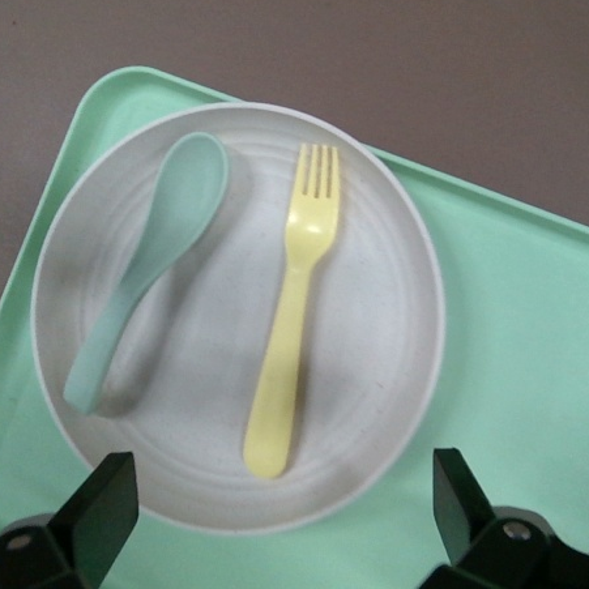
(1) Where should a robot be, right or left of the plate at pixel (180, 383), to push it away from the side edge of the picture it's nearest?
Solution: Left
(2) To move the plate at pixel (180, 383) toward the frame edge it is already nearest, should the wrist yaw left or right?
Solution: Right
